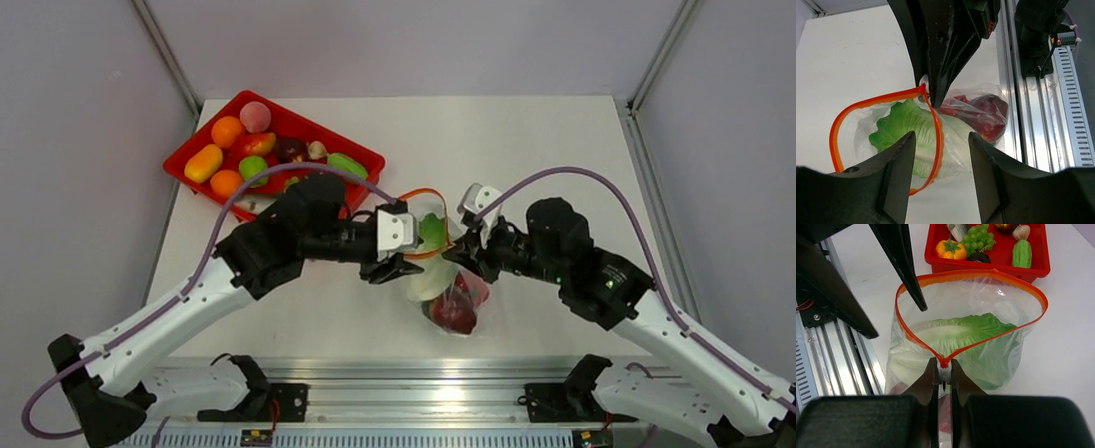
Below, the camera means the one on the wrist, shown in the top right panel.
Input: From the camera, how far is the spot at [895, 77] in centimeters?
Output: 52.7 cm, roughly.
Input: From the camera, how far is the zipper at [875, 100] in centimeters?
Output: 18.3 cm, roughly.
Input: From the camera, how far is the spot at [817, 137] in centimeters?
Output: 51.7 cm, roughly.
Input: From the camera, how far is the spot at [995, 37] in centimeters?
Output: 49.9 cm, roughly.
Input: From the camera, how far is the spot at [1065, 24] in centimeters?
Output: 46.2 cm, roughly.
